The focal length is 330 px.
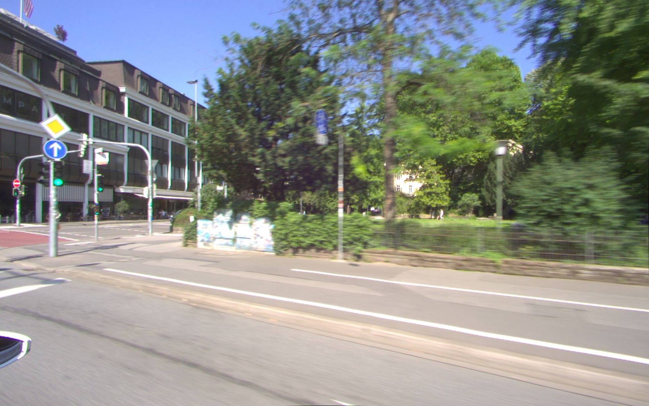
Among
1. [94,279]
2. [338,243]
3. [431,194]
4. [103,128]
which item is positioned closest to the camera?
[94,279]

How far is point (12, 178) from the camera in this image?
2733 centimetres

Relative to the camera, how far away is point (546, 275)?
7.04m

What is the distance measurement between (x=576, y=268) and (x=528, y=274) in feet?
2.87

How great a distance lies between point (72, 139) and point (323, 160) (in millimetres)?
32581

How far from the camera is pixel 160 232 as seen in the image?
21.1m

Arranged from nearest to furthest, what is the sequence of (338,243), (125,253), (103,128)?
(338,243), (125,253), (103,128)

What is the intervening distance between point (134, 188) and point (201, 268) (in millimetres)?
35902

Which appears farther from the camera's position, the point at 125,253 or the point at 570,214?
the point at 125,253

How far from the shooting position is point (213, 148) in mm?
10068

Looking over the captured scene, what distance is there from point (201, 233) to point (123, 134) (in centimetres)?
3327

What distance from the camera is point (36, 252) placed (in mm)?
10964

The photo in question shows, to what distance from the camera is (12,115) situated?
2684cm

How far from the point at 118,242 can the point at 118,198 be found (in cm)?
3368

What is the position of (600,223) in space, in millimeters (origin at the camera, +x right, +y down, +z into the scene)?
(5736, 279, 6905)

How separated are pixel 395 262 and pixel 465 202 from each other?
5488 centimetres

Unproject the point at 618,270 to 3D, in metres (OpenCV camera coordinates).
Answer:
(5.70, 1.15, 6.45)

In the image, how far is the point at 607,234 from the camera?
271 inches

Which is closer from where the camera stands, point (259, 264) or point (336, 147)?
point (259, 264)

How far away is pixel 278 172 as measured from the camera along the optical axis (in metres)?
10.1

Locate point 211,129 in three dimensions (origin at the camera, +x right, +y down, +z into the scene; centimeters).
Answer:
(-324, -218, 948)

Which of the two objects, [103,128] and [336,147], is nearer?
[336,147]

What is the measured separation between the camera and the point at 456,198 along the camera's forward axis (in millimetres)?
70550
